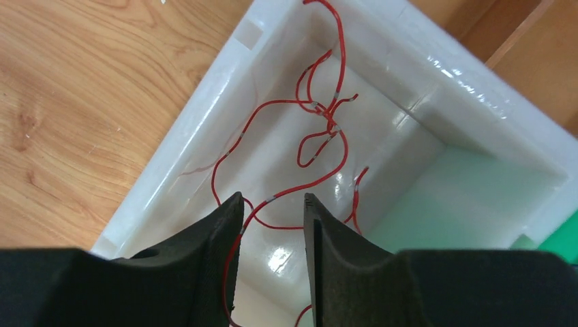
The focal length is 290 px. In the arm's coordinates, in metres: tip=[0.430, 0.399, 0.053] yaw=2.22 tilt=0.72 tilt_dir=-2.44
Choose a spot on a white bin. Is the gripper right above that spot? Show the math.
White bin: at (470, 158)
Going straight down, the gripper lands at: (278, 187)
Offset right in the picture: about 0.090 m
Offset up in the picture: about 0.024 m
Picture right, in the arm's axes = (cos(yaw), sin(yaw)) = (cos(2.22), sin(2.22)) = (-0.605, 0.797)
Picture up, in the arm's axes = (-sin(yaw), cos(yaw)) = (-0.797, -0.605)
Move = offset right * picture right + offset up * picture up = 0.090 * (-0.605, 0.797) + 0.024 * (-0.797, -0.605) = (-0.074, 0.057) m
Target = tip + move = (0.430, 0.399) + (-0.074, 0.057) = (0.356, 0.456) m
Length of the move = sqrt((-0.074)^2 + 0.057^2) = 0.093 m
Lined up (within 0.02 m)? 0.093 >= 0.02, so no
